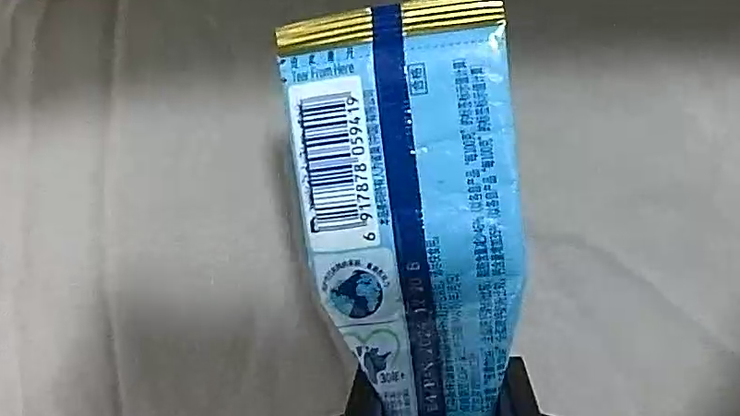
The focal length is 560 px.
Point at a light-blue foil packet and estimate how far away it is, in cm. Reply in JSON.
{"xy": [398, 95], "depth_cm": 9.8}
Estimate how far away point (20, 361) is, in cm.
13.8
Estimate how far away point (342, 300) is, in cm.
10.4
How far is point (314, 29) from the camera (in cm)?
9.7
